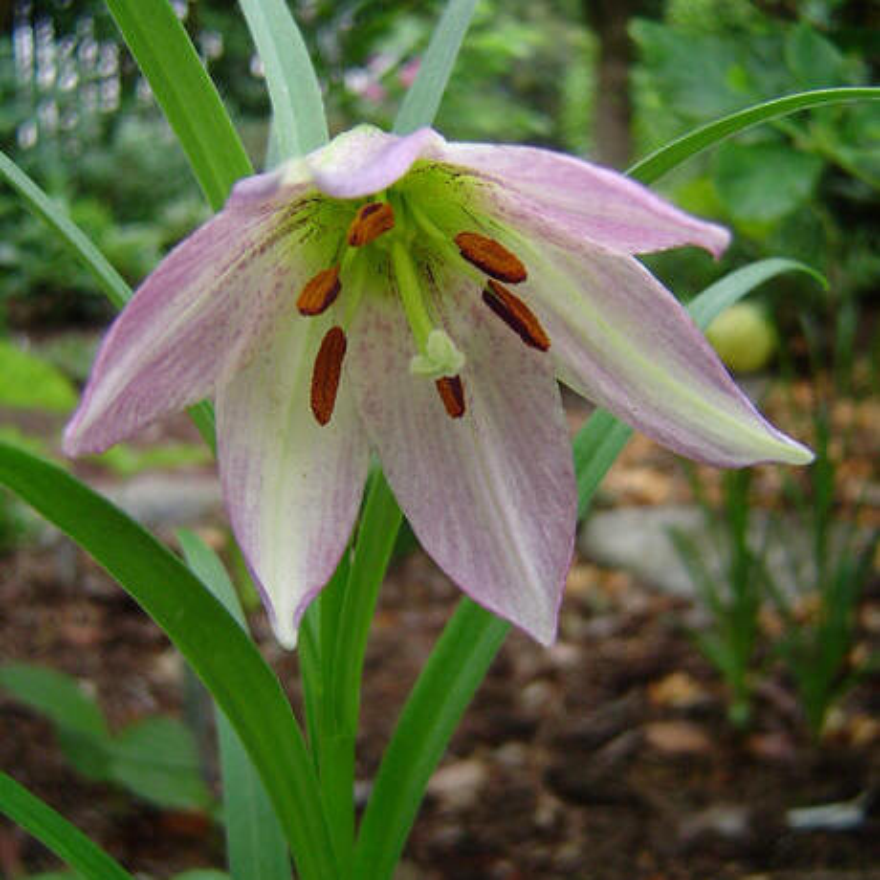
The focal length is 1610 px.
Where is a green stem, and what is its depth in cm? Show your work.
Pixel: (349, 659)
Edges: (341, 873), (375, 471)
Apparent size = √((375 - 341)² + (873 - 471)²) = 403 px
True size ≈ 5.9 cm
Distance = focal length × true size / apparent size = 1610 × 5.9 / 403 = 23.6 cm
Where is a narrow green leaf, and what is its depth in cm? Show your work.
Pixel: (704, 312)
Edges: (578, 517), (770, 259)
Apparent size = √((770 - 578)² + (517 - 259)²) = 322 px
True size ≈ 5.0 cm
Distance = focal length × true size / apparent size = 1610 × 5.0 / 322 = 25.0 cm
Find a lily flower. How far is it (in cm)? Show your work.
Pixel: (421, 356)
Edges: (94, 368), (708, 351)
Apparent size = √((708 - 94)² + (368 - 351)²) = 614 px
True size ≈ 8.6 cm
Distance = focal length × true size / apparent size = 1610 × 8.6 / 614 = 22.6 cm
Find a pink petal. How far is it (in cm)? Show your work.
Pixel: (473, 456)
Edges: (381, 291), (553, 636)
Apparent size = √((553 - 381)² + (636 - 291)²) = 385 px
True size ≈ 5.5 cm
Distance = focal length × true size / apparent size = 1610 × 5.5 / 385 = 23.0 cm
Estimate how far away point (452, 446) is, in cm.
23.3
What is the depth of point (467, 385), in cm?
23.5
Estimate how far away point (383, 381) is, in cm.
23.5
